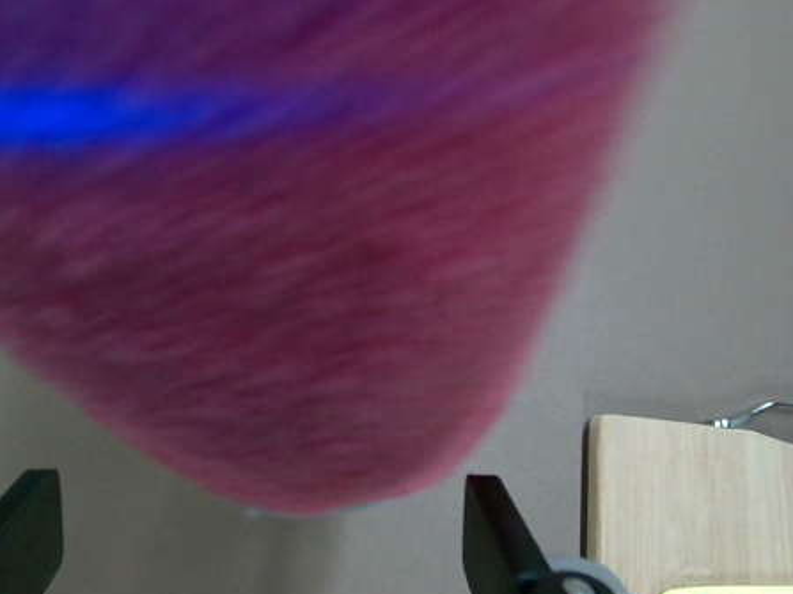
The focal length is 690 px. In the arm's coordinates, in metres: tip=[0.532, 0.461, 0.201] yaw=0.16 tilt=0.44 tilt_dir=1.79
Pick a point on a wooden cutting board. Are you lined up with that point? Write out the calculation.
Wooden cutting board: pixel (694, 504)
Going straight down, the gripper lands at: (279, 487)
Offset right in the image: about 0.193 m
Offset up in the image: about -0.015 m
Image right, in the arm's axes = (cos(yaw), sin(yaw)) = (cos(0.16), sin(0.16)) = (0.987, 0.159)
Image up, in the arm's axes = (-sin(yaw), cos(yaw)) = (-0.159, 0.987)
Move = offset right * image right + offset up * image up = 0.193 * (0.987, 0.159) + (-0.015) * (-0.159, 0.987) = (0.193, 0.016) m
Goal = tip + move = (0.532, 0.461) + (0.193, 0.016) = (0.725, 0.477) m
Distance to move = sqrt(0.193^2 + 0.016^2) = 0.194 m
Lined up (within 0.02 m)? 0.194 >= 0.02, so no
